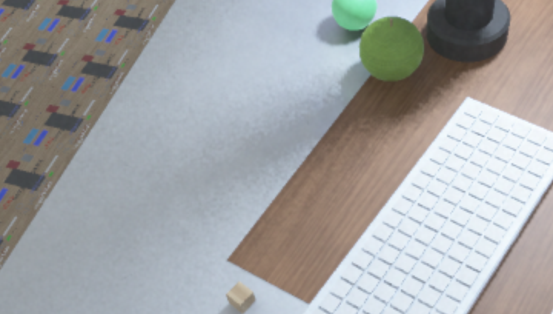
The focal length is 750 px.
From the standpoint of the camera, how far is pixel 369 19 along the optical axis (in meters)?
0.939

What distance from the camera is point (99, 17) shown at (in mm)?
2341

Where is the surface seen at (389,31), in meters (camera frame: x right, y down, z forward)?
(0.128, -0.141, 0.857)

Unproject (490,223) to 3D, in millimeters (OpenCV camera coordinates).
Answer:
(216, 67, 746)

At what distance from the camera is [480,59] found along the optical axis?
898 mm

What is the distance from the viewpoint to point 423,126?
2.800 ft

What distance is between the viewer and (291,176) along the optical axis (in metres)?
0.835

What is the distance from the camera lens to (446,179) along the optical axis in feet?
2.570

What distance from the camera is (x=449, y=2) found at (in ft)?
2.886

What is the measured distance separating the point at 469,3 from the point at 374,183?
0.237 m

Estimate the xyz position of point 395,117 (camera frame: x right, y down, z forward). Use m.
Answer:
(0.138, -0.045, 0.867)

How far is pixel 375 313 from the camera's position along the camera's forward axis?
2.290 ft

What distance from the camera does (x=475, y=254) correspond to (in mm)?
723
